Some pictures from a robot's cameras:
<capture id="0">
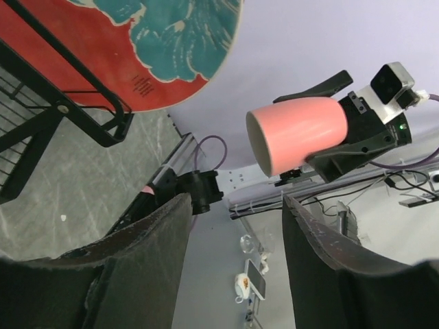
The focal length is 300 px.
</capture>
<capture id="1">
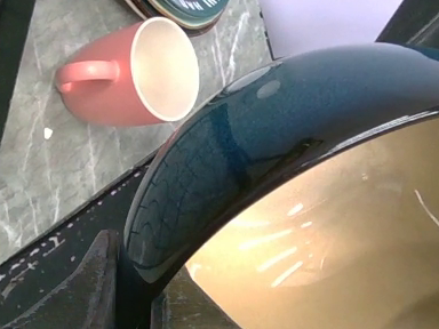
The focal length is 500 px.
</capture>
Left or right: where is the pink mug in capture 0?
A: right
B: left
A

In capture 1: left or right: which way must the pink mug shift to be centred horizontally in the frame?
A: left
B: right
B

